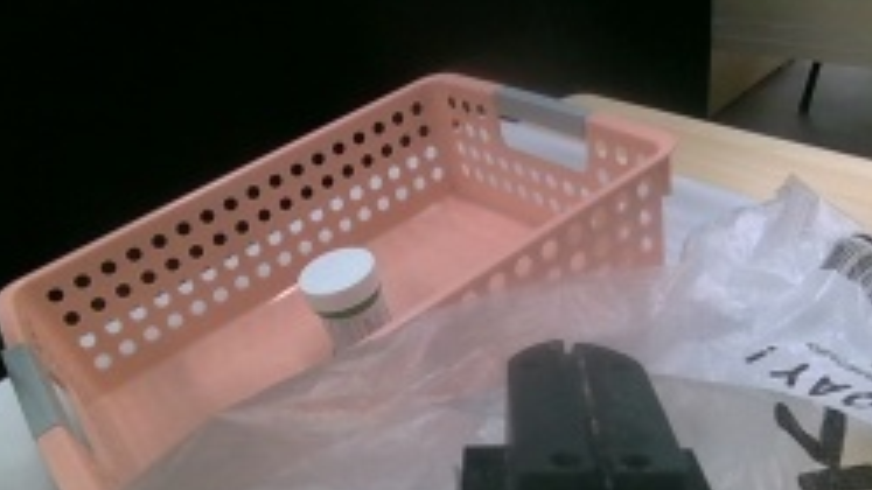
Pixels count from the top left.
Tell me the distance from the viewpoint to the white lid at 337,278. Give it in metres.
0.381 m

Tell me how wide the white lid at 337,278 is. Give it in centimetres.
3.8 cm

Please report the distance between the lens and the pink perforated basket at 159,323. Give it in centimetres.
43.8 cm

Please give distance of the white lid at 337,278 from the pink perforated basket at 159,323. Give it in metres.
0.130 m

